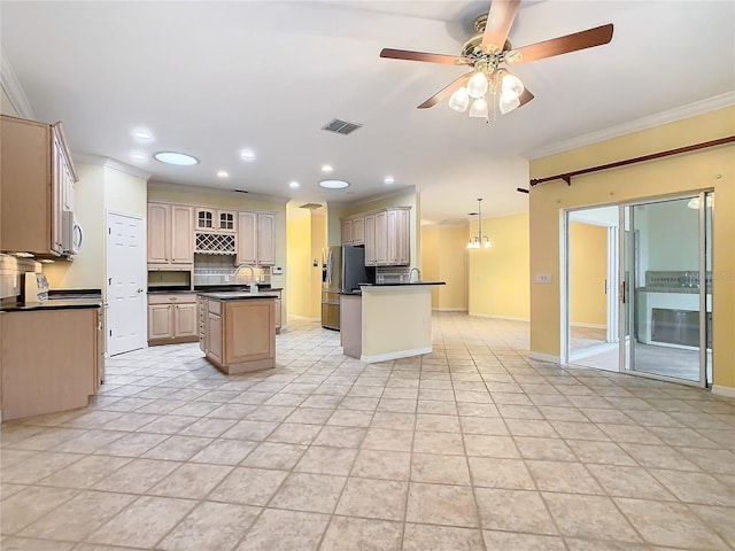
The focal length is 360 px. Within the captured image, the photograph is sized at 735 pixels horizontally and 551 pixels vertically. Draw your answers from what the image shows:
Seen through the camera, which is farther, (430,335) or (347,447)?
(430,335)

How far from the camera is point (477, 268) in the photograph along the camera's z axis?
10.3 meters

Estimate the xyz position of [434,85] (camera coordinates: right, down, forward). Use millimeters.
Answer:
(566, -1602, 3055)

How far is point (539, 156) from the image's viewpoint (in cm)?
468

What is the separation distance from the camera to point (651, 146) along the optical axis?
3764mm

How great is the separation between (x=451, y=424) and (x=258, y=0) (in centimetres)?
306

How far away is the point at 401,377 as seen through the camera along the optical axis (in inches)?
157

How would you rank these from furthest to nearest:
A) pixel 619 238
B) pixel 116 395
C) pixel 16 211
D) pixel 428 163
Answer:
pixel 428 163, pixel 619 238, pixel 116 395, pixel 16 211

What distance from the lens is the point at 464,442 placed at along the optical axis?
2.41 metres

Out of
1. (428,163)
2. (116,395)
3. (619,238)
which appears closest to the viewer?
(116,395)

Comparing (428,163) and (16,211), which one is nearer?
(16,211)

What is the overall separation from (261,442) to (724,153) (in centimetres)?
467

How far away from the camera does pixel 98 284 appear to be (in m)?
4.88

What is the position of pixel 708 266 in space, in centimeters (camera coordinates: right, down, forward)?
(332, -8, 353)

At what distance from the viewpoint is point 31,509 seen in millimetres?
1705

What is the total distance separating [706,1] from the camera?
215cm

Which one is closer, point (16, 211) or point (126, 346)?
point (16, 211)

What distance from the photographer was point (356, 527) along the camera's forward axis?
158cm

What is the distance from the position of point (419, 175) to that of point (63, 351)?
16.2ft

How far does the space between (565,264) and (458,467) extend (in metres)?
3.38

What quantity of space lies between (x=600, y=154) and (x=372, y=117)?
105 inches

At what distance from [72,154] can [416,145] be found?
4.38 meters

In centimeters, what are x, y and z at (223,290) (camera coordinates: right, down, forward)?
(-267, 29, 672)
